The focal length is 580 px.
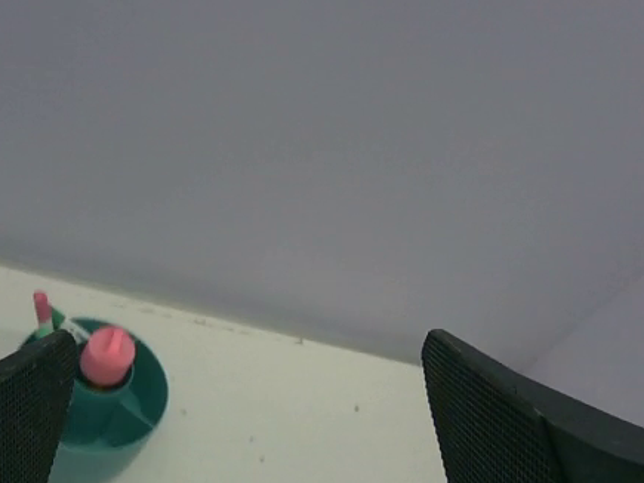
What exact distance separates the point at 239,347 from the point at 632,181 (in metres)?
0.568

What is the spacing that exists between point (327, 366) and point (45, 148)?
0.474 metres

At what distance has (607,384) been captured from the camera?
957 mm

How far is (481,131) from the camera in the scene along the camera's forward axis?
2.288 ft

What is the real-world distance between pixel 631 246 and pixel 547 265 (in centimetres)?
12.7

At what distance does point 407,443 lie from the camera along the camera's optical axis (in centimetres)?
80.5

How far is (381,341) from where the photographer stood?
0.951 meters

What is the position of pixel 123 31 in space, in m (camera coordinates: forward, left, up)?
(0.541, 0.188, 0.198)

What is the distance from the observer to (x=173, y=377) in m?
0.677

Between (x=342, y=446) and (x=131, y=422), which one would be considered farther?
(x=342, y=446)

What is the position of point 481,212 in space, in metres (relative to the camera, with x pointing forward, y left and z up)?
(0.789, -0.211, 0.037)

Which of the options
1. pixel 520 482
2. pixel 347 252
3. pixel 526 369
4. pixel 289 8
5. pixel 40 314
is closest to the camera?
pixel 520 482

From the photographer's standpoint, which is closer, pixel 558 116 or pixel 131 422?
pixel 131 422

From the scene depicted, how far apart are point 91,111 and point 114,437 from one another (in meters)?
0.330

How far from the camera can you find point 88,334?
1.812ft

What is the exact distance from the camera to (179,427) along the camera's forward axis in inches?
24.90

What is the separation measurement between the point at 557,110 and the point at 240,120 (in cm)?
36.7

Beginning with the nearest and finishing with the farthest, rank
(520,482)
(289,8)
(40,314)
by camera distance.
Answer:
1. (520,482)
2. (40,314)
3. (289,8)

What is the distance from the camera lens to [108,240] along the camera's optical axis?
27.86 inches

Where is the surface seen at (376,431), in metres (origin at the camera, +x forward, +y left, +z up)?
(0.790, -0.075, -0.262)

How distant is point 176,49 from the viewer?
0.563 metres

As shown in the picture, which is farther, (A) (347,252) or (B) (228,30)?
(A) (347,252)

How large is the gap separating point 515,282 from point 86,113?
0.655 metres
